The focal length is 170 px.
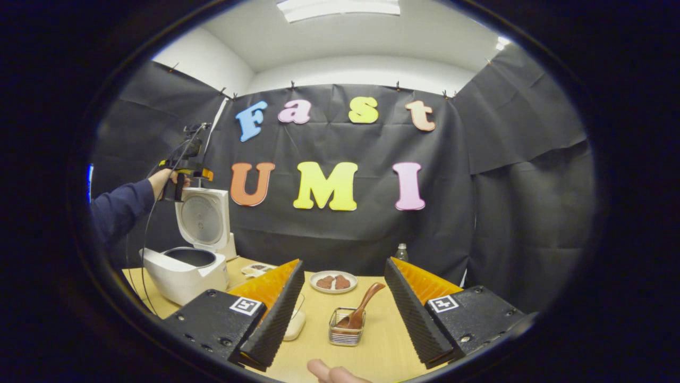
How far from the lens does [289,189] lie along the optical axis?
954 millimetres

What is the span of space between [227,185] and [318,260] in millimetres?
804

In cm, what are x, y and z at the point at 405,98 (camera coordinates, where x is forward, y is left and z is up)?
(101.9, -47.6, 81.5)

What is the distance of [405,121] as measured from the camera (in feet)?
3.20

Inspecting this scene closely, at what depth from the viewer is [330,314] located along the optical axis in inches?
15.12

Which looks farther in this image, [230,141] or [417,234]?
[230,141]

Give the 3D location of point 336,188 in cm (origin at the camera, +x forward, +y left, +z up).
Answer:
(94.5, 2.9, 3.6)

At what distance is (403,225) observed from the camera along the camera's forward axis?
0.85 m

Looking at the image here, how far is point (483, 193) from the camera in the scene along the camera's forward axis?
72.0 cm

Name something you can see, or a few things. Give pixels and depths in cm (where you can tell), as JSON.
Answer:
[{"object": "seasoning tray", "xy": [258, 268], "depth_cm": 67.0}, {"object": "bottle", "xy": [402, 251], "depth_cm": 58.8}, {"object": "white rice cooker", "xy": [184, 268]}, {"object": "wire chopstick holder", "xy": [345, 333]}, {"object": "wooden table", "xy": [372, 351]}, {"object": "small white dish", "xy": [295, 324]}]

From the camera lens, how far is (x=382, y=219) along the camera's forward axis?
0.87m

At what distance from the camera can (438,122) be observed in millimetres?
936

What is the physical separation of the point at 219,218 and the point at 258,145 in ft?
2.36

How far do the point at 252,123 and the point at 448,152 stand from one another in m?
1.38

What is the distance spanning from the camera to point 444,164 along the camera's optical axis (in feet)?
2.91

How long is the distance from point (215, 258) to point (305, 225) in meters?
0.56

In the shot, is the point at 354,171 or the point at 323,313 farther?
the point at 354,171

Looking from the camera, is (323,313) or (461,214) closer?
(323,313)
